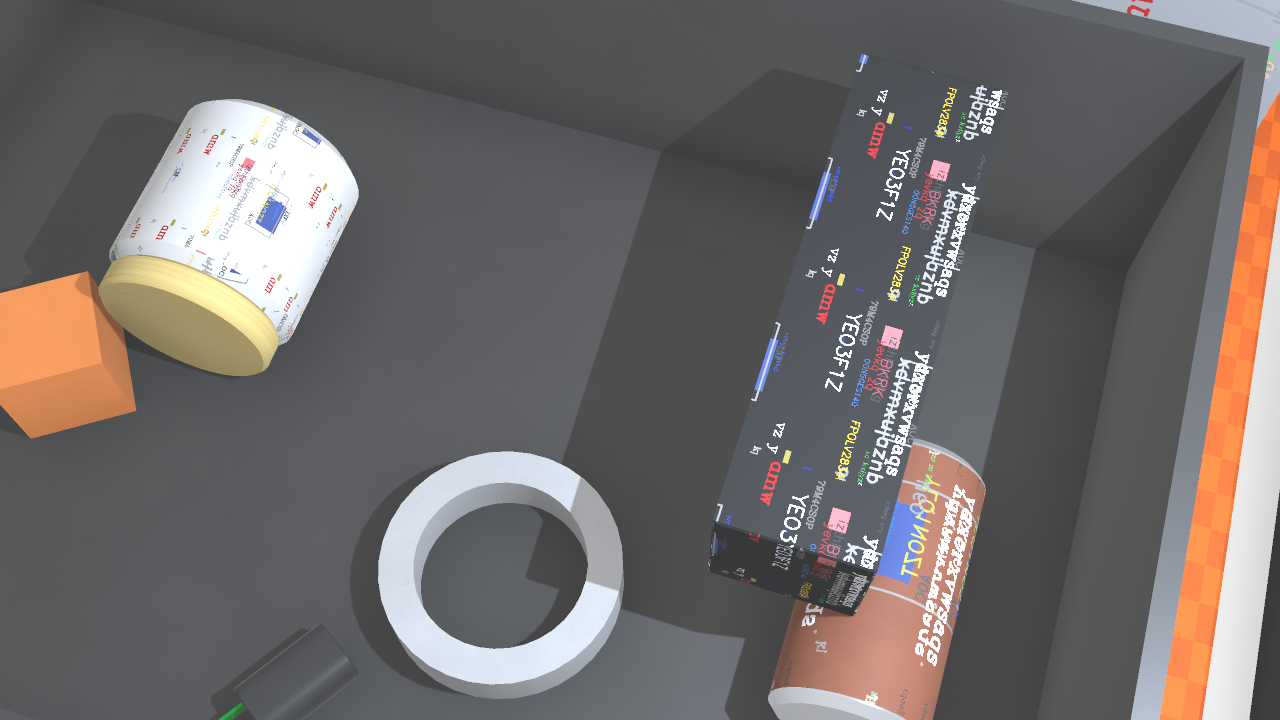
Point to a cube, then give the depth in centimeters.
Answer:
(61, 357), 66.8 centimeters

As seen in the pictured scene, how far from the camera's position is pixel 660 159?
30.50 inches

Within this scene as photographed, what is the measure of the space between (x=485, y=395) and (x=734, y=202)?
164 mm

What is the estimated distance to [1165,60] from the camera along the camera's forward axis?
60.8cm

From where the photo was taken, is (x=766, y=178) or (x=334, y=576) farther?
(x=766, y=178)

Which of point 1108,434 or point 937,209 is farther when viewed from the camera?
point 1108,434

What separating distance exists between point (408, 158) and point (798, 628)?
329mm

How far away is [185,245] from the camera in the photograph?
0.65m

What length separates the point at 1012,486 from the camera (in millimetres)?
689

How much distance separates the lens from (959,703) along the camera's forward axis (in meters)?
0.64

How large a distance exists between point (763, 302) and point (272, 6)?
0.30 metres

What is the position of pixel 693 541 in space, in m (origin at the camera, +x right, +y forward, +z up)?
(0.024, 0.678, -0.082)

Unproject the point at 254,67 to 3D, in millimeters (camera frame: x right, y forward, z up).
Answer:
(-208, 805, 158)

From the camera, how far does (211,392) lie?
28.14 inches

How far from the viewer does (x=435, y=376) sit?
71.8cm

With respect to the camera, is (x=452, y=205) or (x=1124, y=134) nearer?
(x=1124, y=134)

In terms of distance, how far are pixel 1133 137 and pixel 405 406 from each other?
1.160 feet

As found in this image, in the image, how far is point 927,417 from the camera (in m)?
0.71

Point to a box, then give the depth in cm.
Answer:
(856, 338), 56.1 cm
